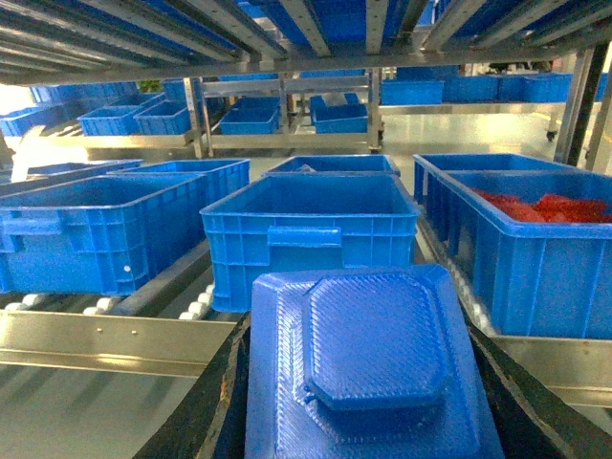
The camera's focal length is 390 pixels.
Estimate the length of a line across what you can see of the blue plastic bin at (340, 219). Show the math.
Actual size ≈ 31.6 cm
Edges: (211, 256), (412, 200)
Apparent size = √((412 − 211)² + (256 − 200)²) = 209 px
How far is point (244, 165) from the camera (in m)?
1.341
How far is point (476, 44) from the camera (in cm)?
110.0
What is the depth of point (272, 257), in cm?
55.3
